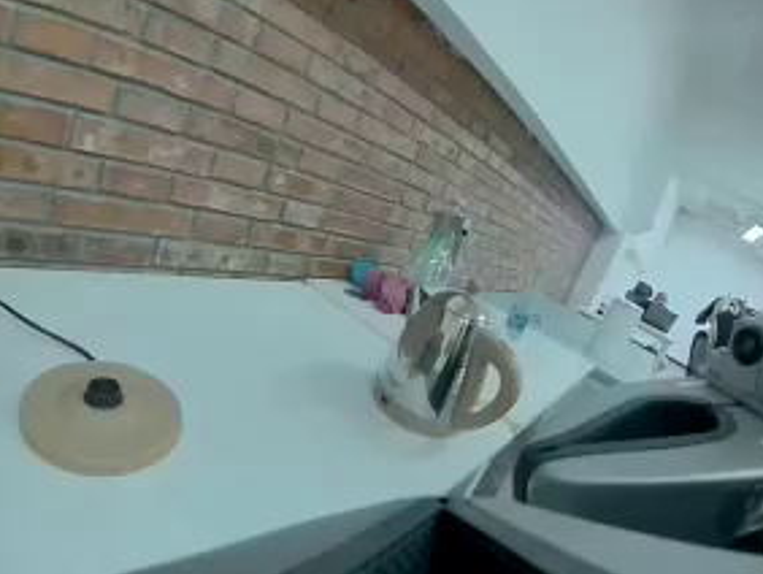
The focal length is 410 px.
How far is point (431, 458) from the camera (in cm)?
52.2
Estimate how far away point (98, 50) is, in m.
0.42
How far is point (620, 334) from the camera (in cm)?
158.9
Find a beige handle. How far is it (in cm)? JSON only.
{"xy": [488, 353], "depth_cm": 53.6}
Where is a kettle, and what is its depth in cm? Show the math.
Position in the image: (434, 377)
Opposite edges: (401, 422), (493, 330)
Apparent size = √((493 − 401)² + (422 − 330)²) = 130 px
Physical size ≈ 18.3 cm
Distance = focal length × physical size / apparent size = 410 × 18.3 / 130 = 57.7 cm
